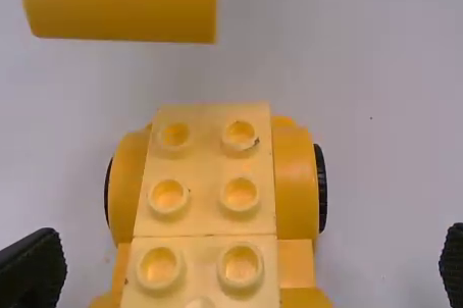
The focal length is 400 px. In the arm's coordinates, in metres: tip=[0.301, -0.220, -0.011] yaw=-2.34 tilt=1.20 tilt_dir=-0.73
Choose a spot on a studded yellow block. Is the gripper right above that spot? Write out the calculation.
Studded yellow block: pixel (203, 289)
Where the gripper would land: (253, 248)
Gap right in the picture ≈ -0.009 m
Gap up in the picture ≈ -0.013 m
Picture right, in the arm's axes = (cos(yaw), sin(yaw)) = (cos(-2.34), sin(-2.34)) = (-0.696, -0.718)
Picture up, in the arm's axes = (-sin(yaw), cos(yaw)) = (0.718, -0.696)
Move = gap right × picture right + gap up × picture up = -0.009 × (-0.696, -0.718) + (-0.013) × (0.718, -0.696) = (-0.003, 0.016) m
Target = tip + move = (0.301, -0.220) + (-0.003, 0.016) = (0.298, -0.204) m
Distance to move = √((-0.003)² + 0.016²) = 0.016 m
Lined up (within 0.02 m)? 0.016 < 0.02, so yes
